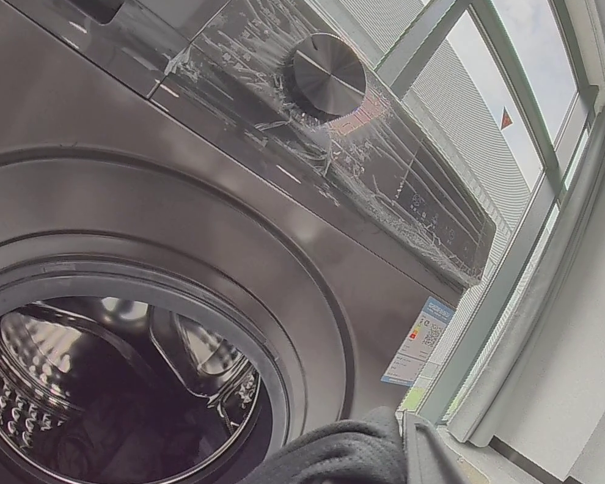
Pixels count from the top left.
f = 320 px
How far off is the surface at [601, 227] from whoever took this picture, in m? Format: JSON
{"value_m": 1.76}
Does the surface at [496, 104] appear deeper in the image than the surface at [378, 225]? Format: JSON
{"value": true}
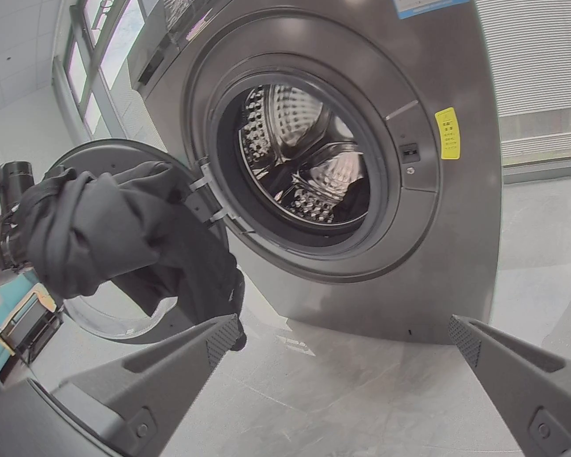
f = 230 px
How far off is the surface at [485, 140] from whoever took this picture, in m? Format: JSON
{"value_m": 0.16}
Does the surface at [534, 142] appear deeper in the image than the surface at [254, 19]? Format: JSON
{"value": true}
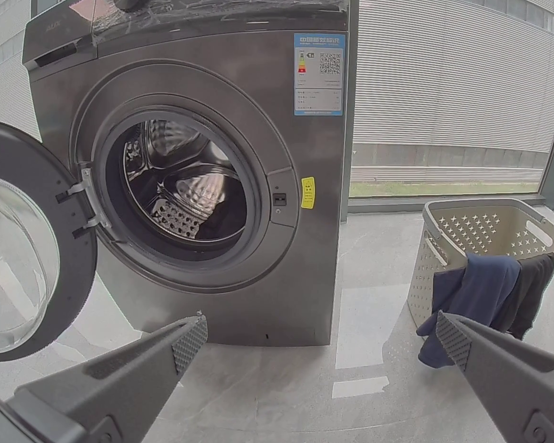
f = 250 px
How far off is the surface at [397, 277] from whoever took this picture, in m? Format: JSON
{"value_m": 0.83}
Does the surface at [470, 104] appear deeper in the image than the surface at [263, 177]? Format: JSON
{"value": true}
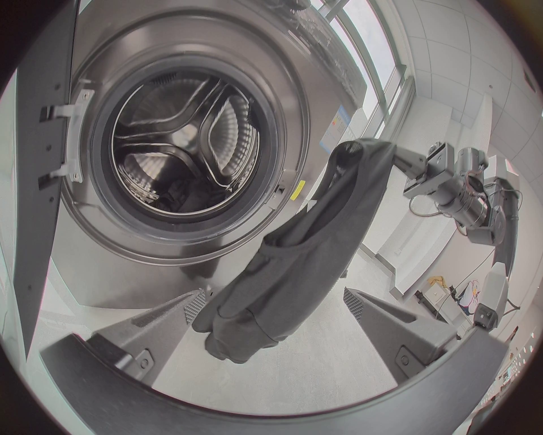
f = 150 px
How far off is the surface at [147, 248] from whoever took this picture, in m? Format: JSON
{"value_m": 0.23}
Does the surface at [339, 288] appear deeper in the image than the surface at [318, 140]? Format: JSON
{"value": true}
